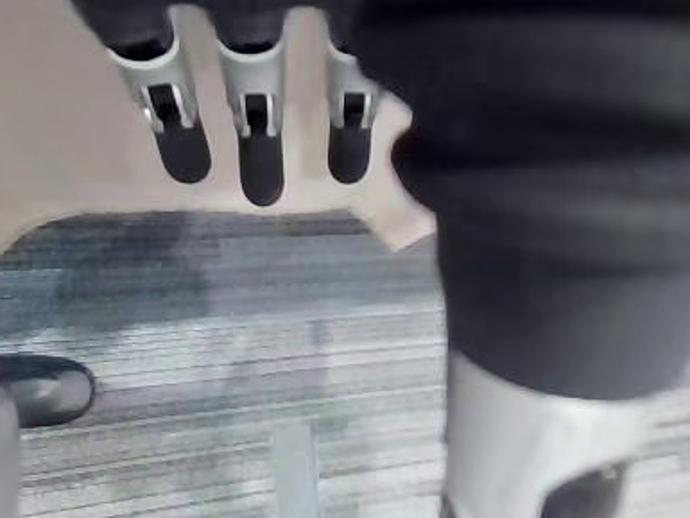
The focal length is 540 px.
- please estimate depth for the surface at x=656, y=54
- Around 0.048 meters
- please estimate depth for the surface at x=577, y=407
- Around 0.062 meters
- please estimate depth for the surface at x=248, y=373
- Around 0.580 meters
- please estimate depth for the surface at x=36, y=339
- Around 0.514 meters
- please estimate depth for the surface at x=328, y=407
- Around 0.605 meters
